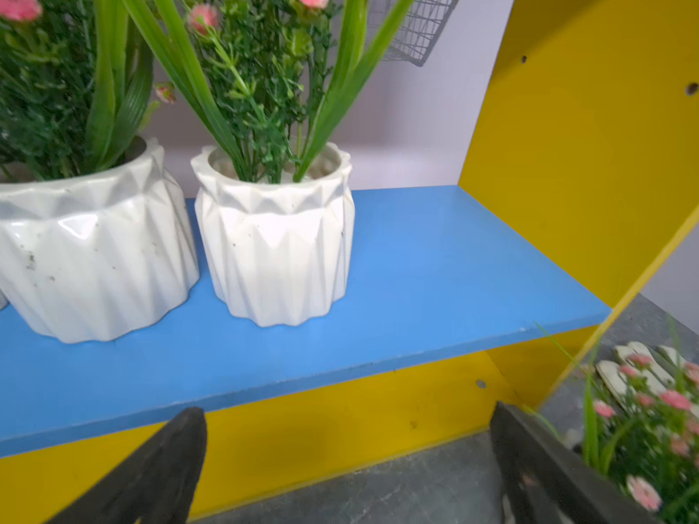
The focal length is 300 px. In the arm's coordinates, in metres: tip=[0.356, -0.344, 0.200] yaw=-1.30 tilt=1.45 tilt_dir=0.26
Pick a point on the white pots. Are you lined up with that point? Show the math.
White pots: pixel (278, 251)
Where the gripper would land if lowered straight down: (332, 485)
Gap right in the picture ≈ -0.033 m
Gap up in the picture ≈ 0.072 m
Picture right, in the arm's axes = (cos(yaw), sin(yaw)) = (cos(-1.30), sin(-1.30)) = (0.267, -0.964)
Picture up, in the arm's axes = (-sin(yaw), cos(yaw)) = (0.964, 0.267)
Move = gap right × picture right + gap up × picture up = -0.033 × (0.267, -0.964) + 0.072 × (0.964, 0.267) = (0.061, 0.051) m
New position = tip + move = (0.356, -0.344) + (0.061, 0.051) = (0.417, -0.293) m
Distance to move = √(0.061² + 0.051²) = 0.080 m
Lined up (within 0.02 m)? 0.080 ≥ 0.02, so no
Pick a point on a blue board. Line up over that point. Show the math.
Blue board: pixel (443, 279)
Where the gripper would land if lowered straight down: (332, 485)
Gap right in the picture ≈ 0.079 m
Gap up in the picture ≈ 0.125 m
Picture right, in the arm's axes = (cos(yaw), sin(yaw)) = (cos(-1.30), sin(-1.30)) = (0.267, -0.964)
Picture up, in the arm's axes = (-sin(yaw), cos(yaw)) = (0.964, 0.267)
Move = gap right × picture right + gap up × picture up = 0.079 × (0.267, -0.964) + 0.125 × (0.964, 0.267) = (0.142, -0.043) m
New position = tip + move = (0.356, -0.344) + (0.142, -0.043) = (0.498, -0.387) m
Distance to move = √(0.142² + (-0.043)²) = 0.148 m
Lined up before the move (within 0.02 m)? 0.148 ≥ 0.02, so no
